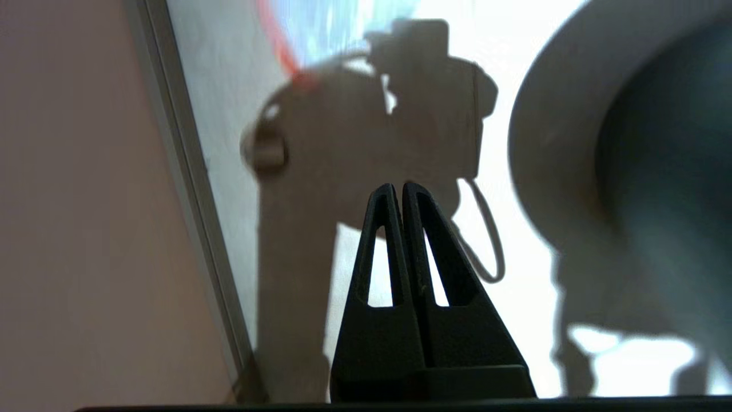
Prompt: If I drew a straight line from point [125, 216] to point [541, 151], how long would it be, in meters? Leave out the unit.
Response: 0.395

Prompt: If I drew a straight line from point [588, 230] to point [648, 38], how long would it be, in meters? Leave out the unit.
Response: 0.169

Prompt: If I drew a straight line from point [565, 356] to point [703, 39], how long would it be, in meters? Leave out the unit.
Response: 0.327

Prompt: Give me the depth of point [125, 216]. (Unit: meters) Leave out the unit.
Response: 0.359

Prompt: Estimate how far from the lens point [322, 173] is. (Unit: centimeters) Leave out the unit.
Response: 40.3

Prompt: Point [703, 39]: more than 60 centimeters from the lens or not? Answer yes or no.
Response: No

